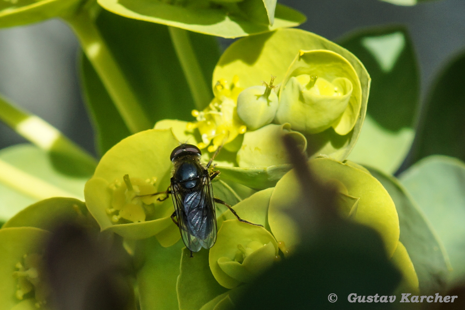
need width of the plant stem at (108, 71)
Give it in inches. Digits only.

0.1

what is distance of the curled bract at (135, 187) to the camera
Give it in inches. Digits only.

2.0

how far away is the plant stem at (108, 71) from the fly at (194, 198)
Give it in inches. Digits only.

0.7

